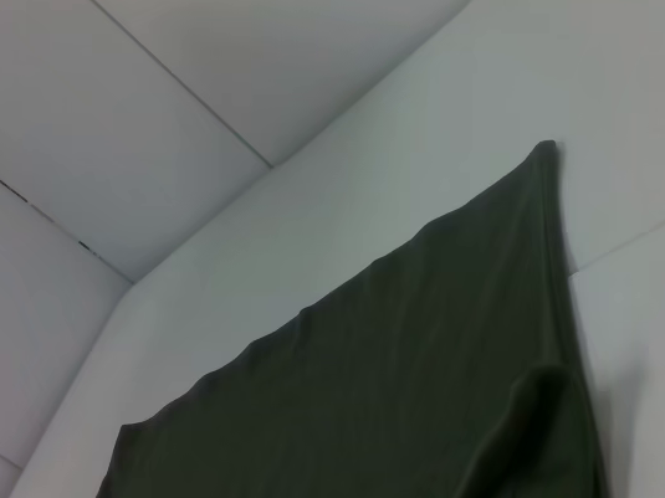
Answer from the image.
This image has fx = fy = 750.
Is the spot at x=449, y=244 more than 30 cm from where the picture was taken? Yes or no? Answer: yes
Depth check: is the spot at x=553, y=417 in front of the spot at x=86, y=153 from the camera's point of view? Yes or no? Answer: yes
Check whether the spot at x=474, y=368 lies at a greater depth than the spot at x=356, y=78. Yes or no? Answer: no
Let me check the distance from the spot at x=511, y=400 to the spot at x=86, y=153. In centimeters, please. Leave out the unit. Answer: 98.2
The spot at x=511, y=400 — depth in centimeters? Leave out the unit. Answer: 32.5
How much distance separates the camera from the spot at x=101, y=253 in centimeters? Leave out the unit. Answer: 129.6
